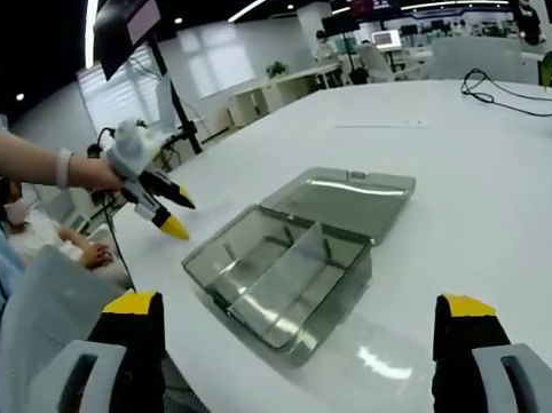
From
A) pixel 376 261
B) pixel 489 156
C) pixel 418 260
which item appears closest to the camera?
pixel 418 260

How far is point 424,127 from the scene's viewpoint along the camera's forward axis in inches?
16.59

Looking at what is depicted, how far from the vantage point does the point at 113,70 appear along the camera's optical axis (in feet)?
2.752

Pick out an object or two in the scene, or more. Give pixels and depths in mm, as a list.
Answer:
- box (282, 275): 205 mm

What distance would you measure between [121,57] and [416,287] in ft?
4.062

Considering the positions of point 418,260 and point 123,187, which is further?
point 123,187

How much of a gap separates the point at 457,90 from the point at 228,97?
5.065m

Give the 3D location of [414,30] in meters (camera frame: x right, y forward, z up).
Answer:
(3.366, 4.139, 4.413)

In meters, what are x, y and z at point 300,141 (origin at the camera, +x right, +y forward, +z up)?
(0.060, 0.585, 0.162)

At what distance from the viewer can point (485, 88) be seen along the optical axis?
515mm

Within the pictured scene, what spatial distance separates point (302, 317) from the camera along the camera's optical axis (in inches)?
7.78

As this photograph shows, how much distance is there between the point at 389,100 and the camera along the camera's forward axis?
669 millimetres

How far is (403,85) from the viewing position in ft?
2.656

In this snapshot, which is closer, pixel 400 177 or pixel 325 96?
pixel 400 177

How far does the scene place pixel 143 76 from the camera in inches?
153.03

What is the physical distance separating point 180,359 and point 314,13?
6112mm

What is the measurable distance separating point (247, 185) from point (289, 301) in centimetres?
29.4

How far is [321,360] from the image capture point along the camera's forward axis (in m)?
0.158
